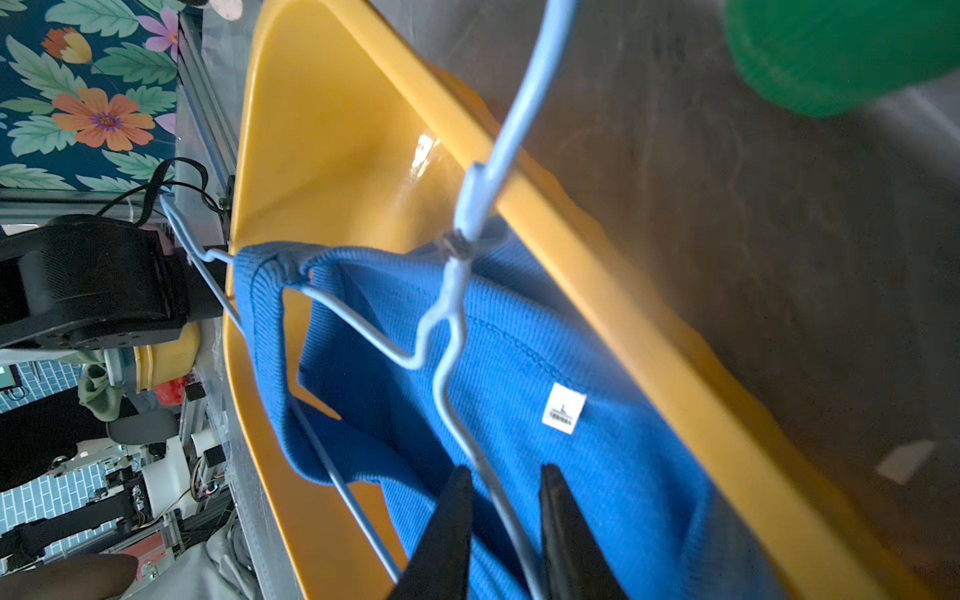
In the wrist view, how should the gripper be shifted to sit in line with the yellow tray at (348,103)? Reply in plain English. For a straight-on approach to the yellow tray at (348,103), shift the end effector 6.5 cm left and 9.1 cm up.
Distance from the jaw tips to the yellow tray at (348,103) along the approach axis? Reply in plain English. The gripper's remaining advance to be level with the yellow tray at (348,103) is 9.9 cm.
